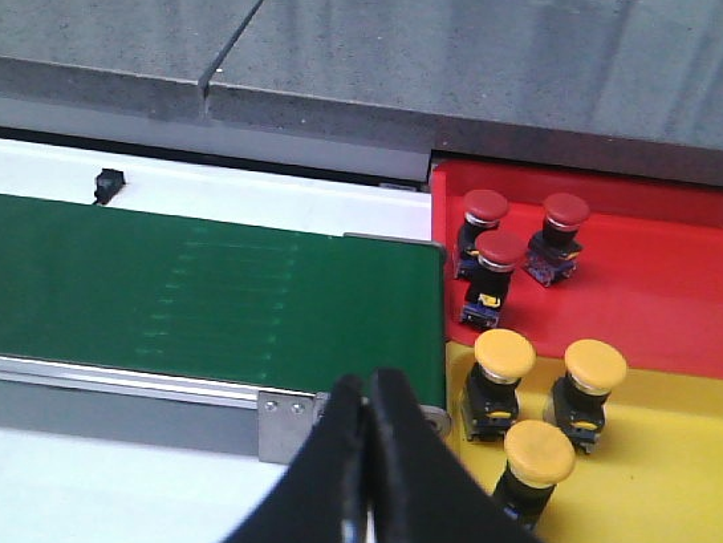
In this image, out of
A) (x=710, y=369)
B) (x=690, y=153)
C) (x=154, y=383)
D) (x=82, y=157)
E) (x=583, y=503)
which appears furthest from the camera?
(x=82, y=157)

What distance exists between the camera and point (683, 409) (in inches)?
18.84

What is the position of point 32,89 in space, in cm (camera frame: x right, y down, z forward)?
(-31.7, -17.5, 63.0)

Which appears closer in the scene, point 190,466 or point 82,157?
point 190,466

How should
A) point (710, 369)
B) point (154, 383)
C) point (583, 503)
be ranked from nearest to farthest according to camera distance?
point (154, 383) < point (583, 503) < point (710, 369)

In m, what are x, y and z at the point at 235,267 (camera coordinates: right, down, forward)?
(-0.088, -0.003, 0.459)

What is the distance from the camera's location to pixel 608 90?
2.191 ft

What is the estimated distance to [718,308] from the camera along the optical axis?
0.568 meters

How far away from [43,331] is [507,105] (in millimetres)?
446

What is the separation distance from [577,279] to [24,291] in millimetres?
438

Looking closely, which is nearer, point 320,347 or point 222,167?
point 320,347

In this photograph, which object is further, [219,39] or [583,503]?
[219,39]

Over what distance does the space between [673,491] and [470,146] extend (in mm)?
338

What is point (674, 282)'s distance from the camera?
1.932ft

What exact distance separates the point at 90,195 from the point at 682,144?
1.808 ft

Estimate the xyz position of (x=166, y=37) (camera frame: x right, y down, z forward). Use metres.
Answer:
(-0.202, -0.241, 0.671)

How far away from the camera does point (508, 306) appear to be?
54.9cm

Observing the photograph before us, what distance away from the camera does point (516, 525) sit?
7.1cm

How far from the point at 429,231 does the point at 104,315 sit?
315 mm

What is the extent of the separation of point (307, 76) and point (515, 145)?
0.699 ft

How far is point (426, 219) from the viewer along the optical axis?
638 millimetres

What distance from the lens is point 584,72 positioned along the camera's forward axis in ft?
2.300

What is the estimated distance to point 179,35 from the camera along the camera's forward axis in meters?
0.680
